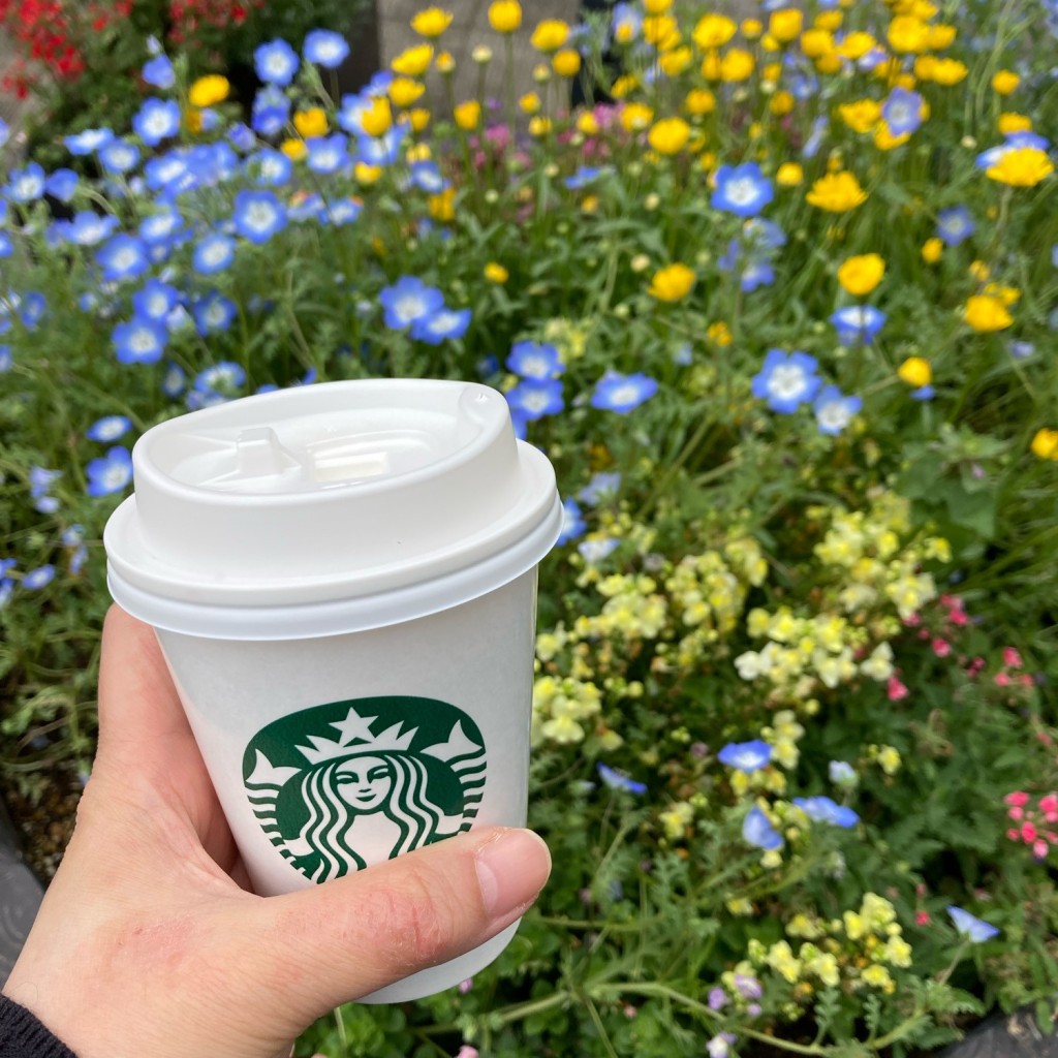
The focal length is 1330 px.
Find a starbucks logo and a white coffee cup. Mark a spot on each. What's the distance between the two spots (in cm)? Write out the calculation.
Starbucks logo: at (363, 780), depth ≈ 26.7 cm
White coffee cup: at (345, 617), depth ≈ 23.8 cm
Offset across the image ≈ 3.4 cm
Depth offset = 26.7 - 23.8 = 2.9 cm
Straight-line distance = √(offset across the image² + depth offset²) = √(3.4² + 2.9²) = 4.5 cm
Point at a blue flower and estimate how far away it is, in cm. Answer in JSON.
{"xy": [786, 380], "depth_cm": 44.4}
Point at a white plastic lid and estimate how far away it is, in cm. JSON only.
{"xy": [329, 509], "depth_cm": 23.7}
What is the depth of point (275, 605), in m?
0.237
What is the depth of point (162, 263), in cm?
49.9
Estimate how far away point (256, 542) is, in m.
0.240
